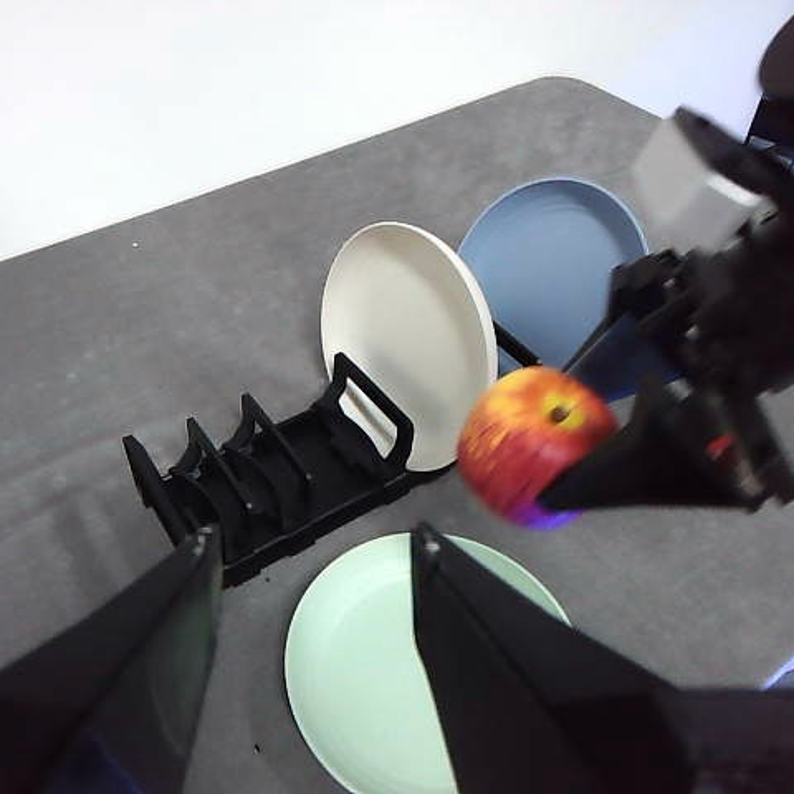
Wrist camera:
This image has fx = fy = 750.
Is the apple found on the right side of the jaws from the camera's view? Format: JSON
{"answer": true}
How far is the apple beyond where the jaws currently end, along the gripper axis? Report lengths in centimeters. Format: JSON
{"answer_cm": 19.3}
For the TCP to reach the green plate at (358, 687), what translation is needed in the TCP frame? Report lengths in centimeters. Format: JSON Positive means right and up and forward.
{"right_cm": 2.8, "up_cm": -29.5, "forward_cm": 30.0}
